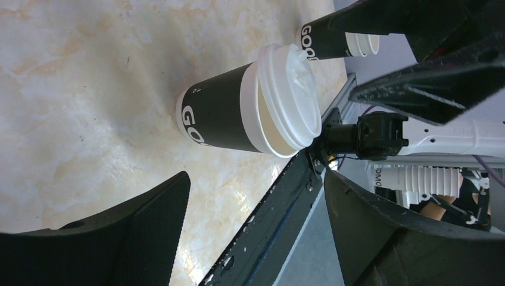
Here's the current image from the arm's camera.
Distance from the fingertips to the white lid at (x=284, y=71): 3 in.
In the gripper's forward direction, the gap from the tips to the cup at (x=248, y=110) measures 2 in.
